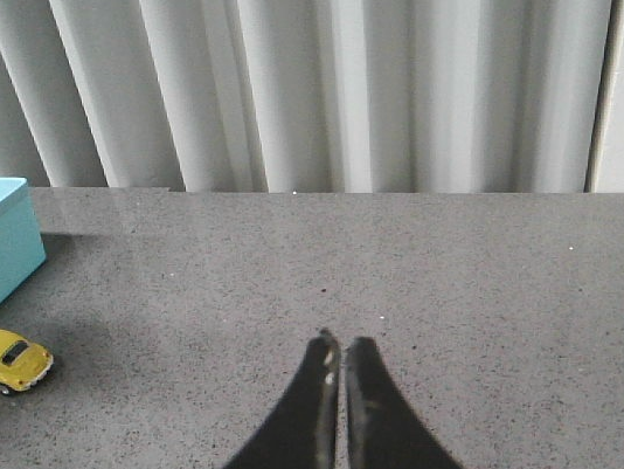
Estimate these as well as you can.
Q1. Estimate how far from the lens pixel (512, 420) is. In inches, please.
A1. 17.1

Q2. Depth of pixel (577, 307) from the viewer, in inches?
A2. 20.8

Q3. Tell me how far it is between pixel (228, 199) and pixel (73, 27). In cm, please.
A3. 28.2

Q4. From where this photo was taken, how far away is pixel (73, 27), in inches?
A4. 28.3

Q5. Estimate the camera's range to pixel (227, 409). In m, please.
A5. 0.478

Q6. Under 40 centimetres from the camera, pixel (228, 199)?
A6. No.

